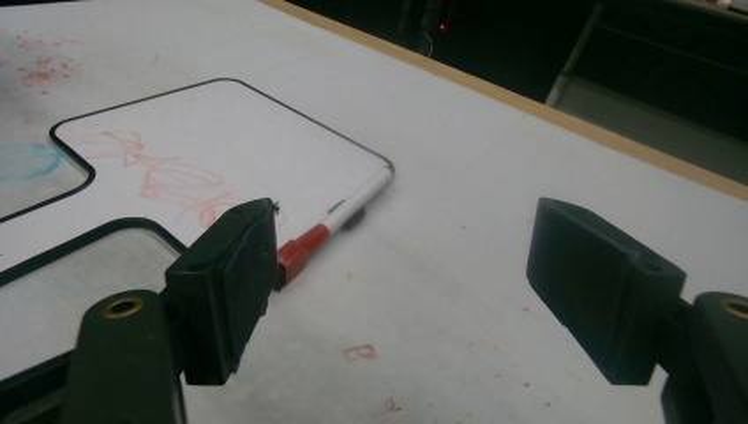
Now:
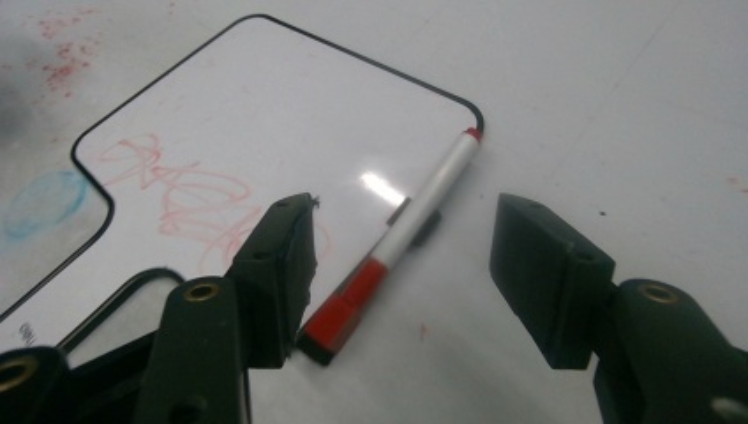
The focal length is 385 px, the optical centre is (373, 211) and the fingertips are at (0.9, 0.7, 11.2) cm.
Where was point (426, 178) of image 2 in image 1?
[355, 190]
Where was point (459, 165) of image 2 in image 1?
[379, 185]
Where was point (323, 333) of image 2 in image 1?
[285, 258]
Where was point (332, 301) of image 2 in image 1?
[294, 241]
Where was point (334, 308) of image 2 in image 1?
[294, 245]
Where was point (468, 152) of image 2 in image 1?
[385, 179]
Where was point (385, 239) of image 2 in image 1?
[327, 218]
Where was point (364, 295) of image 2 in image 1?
[314, 244]
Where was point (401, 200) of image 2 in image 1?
[338, 201]
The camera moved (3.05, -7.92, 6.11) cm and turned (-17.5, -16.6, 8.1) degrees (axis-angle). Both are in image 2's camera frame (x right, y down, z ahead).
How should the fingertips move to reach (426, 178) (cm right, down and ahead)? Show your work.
In image 1: (355, 190)
Lens distortion: small
Corrected for the turn = (355, 190) rotated by (17.5, 16.6, -8.1) degrees = (459, 58)
Shift in y = 58 - 178 = -120 px
Pixels from centre = 58 - 211 = -153 px
Depth = (focal length · move down - pixels from centre · move ahead) / shift = (385 · (-7.92) - (-153) · 6.11) / (-120) = (-3049.2 - (-934.83)) / (-120) = -2114.37 / (-120) = 17.6 cm
Right of the camera = (x - centre x) · depth / focal length = (426 - 373) · 17.6 / 385 = 2.4 cm
Down from the camera = (y - centre y) · depth / focal length = (178 - 211) · 17.6 / 385 = -1.5 cm
From the fingertips = (right, down, depth) - fingertips = (2.4, -1.5, 17.6) - (0.9, 0.7, 11.2) = (1.5, -2.2, 6.4) cm
Between the fingers? no
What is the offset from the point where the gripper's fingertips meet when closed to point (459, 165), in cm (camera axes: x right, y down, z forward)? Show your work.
In image 1: (379, 185)
Lens distortion: small
Corrected for the turn = (379, 185) rotated by (17.5, 16.6, -8.1) degrees = (486, 46)
Shift in y = 46 - 165 = -119 px
Pixels from centre = 46 - 211 = -165 px
Depth = (focal length · move down - pixels from centre · move ahead) / shift = (385 · (-7.92) - (-165) · 6.11) / (-119) = (-3049.2 - (-1008.15)) / (-119) = -2041.05 / (-119) = 17.2 cm
Right of the camera = (x - centre x) · depth / focal length = (459 - 373) · 17.2 / 385 = 3.8 cm
Down from the camera = (y - centre y) · depth / focal length = (165 - 211) · 17.2 / 385 = -2.1 cm
From the fingertips = (right, down, depth) - fingertips = (3.8, -2.1, 17.2) - (0.9, 0.7, 11.2) = (2.9, -2.8, 6.0) cm
Between the fingers? no
